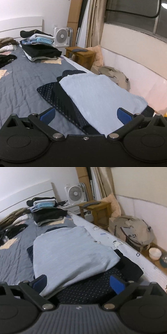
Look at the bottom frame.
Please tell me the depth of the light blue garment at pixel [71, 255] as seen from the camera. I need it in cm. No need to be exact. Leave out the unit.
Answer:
33
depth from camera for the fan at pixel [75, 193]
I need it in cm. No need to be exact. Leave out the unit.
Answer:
154
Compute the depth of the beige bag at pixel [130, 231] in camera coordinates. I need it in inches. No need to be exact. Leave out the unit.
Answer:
30
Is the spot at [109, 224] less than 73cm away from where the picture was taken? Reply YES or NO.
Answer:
NO
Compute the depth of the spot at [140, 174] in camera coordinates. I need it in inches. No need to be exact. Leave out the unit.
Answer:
28
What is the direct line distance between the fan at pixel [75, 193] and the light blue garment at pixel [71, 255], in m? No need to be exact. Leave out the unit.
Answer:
1.54
